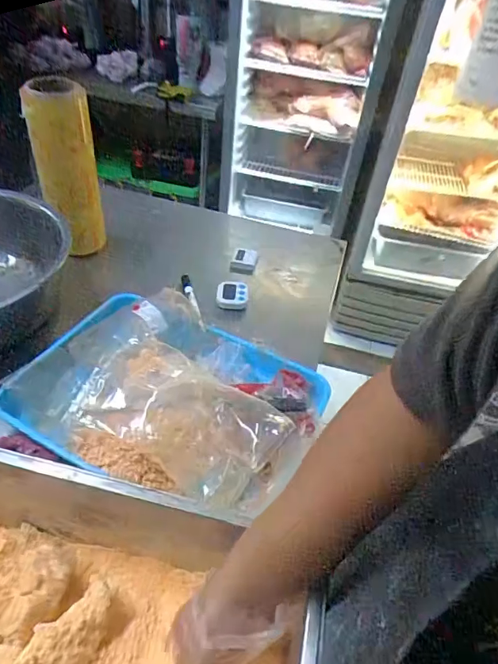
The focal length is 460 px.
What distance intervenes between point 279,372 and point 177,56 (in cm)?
217.1

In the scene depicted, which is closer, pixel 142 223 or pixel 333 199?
pixel 142 223

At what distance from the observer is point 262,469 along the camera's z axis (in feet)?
1.996

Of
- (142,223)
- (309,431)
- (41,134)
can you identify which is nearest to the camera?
(309,431)

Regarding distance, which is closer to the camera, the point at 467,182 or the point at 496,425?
the point at 496,425

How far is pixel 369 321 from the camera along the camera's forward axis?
2.079 m

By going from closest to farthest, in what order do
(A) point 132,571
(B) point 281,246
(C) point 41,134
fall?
(A) point 132,571, (C) point 41,134, (B) point 281,246

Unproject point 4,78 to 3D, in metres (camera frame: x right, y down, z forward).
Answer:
(-0.411, -0.427, 0.767)

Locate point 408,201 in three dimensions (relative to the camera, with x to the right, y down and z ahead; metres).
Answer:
(0.665, -0.543, 1.901)

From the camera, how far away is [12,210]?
88.2 centimetres

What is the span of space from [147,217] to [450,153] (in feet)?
4.162

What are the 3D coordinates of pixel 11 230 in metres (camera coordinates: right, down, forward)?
(-0.473, -0.203, 0.911)

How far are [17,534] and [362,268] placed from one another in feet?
6.366

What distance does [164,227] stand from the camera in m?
1.171

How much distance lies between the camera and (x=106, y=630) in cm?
45.4

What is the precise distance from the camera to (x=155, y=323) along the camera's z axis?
70.9 cm

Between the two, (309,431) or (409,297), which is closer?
(309,431)

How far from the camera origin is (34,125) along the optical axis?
842 mm

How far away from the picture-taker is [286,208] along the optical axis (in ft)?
7.383

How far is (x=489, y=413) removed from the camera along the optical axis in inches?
8.35

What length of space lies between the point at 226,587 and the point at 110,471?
10.46 inches

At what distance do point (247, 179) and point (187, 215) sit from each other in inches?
42.87

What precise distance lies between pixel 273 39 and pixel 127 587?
2.248 meters
